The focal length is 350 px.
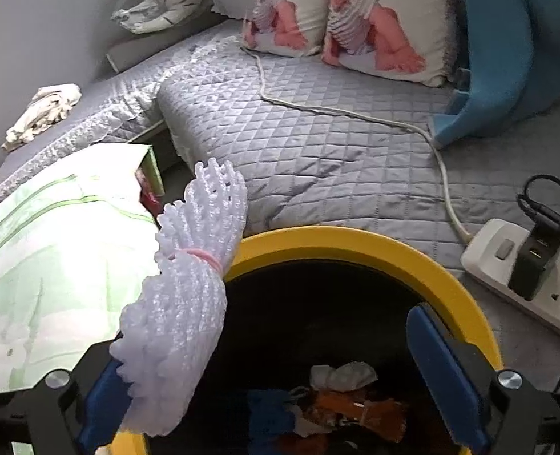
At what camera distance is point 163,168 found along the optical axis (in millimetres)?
1422

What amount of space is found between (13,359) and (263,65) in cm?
94.9

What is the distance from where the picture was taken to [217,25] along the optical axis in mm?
1753

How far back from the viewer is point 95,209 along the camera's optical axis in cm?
45.1

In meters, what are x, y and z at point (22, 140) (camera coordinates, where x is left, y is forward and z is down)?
(1.349, 1.428, -0.437)

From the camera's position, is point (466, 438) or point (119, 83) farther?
point (119, 83)

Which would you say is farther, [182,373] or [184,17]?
[184,17]

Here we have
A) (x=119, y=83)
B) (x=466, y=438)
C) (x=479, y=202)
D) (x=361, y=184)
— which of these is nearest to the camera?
(x=466, y=438)

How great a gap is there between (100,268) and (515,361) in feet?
1.43

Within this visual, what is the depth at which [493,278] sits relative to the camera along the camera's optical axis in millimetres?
289

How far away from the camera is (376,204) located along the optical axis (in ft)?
1.41

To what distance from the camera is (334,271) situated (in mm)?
287

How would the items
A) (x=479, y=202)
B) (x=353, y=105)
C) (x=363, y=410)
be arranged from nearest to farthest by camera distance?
(x=363, y=410)
(x=479, y=202)
(x=353, y=105)

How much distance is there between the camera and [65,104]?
4.894 ft

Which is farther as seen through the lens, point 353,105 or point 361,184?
point 353,105

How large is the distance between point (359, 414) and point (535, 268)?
236 mm

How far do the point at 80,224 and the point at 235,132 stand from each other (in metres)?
0.37

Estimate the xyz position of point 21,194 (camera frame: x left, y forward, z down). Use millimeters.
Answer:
(480, 522, -54)

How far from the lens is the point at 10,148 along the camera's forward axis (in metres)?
1.44

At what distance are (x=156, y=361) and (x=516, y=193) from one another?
1.467ft

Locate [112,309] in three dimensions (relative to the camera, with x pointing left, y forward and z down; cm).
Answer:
(17.1, 32.2, 8.5)

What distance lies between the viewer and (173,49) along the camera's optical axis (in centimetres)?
160.3

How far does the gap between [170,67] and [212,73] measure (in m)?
0.41
